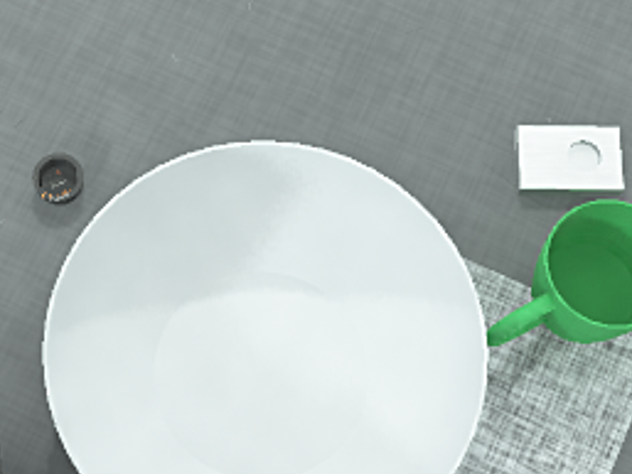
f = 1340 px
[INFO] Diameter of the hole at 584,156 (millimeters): 21 mm
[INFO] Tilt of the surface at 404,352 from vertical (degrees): 57°
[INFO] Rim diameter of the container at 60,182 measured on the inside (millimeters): 24 mm
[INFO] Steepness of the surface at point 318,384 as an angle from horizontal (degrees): 0°
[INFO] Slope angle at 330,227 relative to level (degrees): 38°
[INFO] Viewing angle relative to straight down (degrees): 19°
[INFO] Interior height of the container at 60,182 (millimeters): 10 mm
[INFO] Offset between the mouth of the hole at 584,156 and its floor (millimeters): 5 mm
